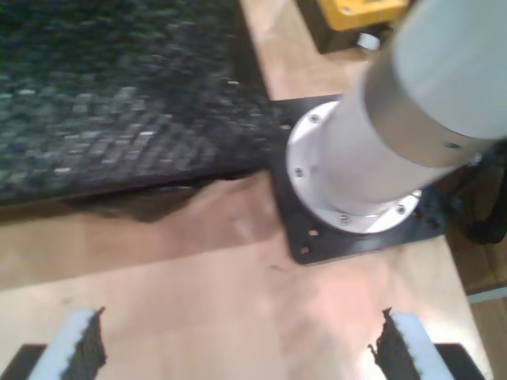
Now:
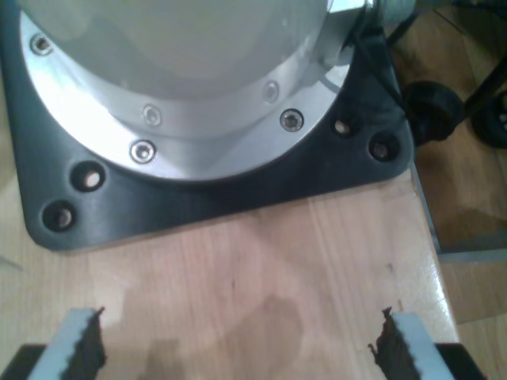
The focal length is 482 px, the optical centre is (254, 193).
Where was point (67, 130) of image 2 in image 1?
[312, 210]
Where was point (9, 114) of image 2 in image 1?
[278, 202]
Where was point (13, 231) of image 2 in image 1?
[281, 255]
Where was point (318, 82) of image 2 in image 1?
[409, 194]
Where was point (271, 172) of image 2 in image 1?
[388, 232]
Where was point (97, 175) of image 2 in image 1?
[315, 231]
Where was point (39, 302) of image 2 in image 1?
[295, 287]
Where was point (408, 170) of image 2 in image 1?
[442, 234]
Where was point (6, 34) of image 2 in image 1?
[273, 166]
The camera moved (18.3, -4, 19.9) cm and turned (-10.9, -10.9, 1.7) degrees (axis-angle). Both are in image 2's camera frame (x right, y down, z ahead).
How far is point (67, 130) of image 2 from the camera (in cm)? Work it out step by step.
In image 1: (312, 210)
Lens distortion: small
Without the rotation = (312, 210) rotated by (10.9, 10.9, -1.7) degrees = (409, 113)
Disparity in x = 409 - 67 = 342 px
Pixels from centre = 409 - 254 = 155 px
Depth = (focal length * move right - pixels from centre * move ahead) / disparity = (482 * 18.3 - 155 * 19.9) / 342 = (8820.6 - 3084.5) / 342 = 5736.1 / 342 = 16.8 cm
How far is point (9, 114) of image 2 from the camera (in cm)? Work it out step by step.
In image 1: (278, 202)
Lens distortion: small
Without the rotation = (278, 202) rotated by (10.9, 10.9, -1.7) degrees = (372, 106)
Disparity in x = 372 - 9 = 363 px
Pixels from centre = 372 - 254 = 118 px
Depth = (focal length * move right - pixels from centre * move ahead) / disparity = (482 * 18.3 - 118 * 19.9) / 363 = (8820.6 - 2348.2) / 363 = 6472.4 / 363 = 17.8 cm
